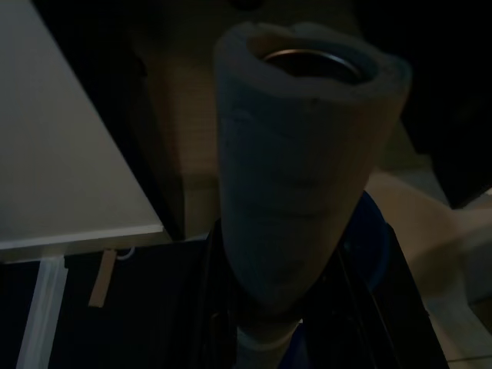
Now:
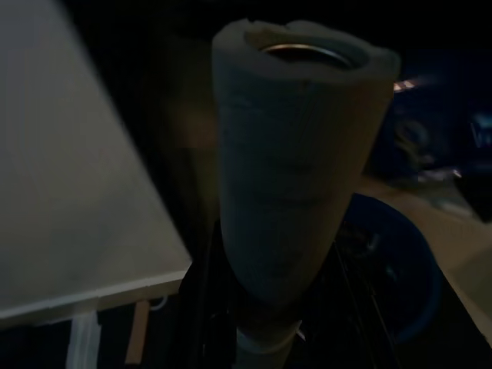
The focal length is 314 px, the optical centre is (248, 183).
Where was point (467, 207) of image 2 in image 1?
[438, 194]
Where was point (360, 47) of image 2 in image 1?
on the gripper
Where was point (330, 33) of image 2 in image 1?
on the gripper
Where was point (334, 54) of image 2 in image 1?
on the gripper
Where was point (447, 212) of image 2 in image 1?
[419, 197]
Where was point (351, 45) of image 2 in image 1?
on the gripper
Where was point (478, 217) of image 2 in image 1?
[447, 205]
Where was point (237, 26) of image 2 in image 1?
on the gripper
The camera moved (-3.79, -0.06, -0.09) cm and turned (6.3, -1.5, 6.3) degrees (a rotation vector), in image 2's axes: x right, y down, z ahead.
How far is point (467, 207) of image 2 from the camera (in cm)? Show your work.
Same point in image 1: (438, 194)
Lens distortion: small
Corrected for the turn = (438, 194) rotated by (-6.3, 1.5, -6.3) degrees = (453, 207)
Disparity in x = 453 - 467 = -14 px
Pixels from centre = 453 - 248 = 205 px
Depth = (focal length * move right - pixels from centre * move ahead) / disparity = (314 * (-3.79) - 205 * (-0.09)) / (-14) = (-1190.06 - (-18.45)) / (-14) = -1171.61 / (-14) = 83.7 cm
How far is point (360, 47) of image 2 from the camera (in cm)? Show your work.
Same point in image 1: it moves with the camera, so can't triangulate
Depth ≈ 6.3 cm
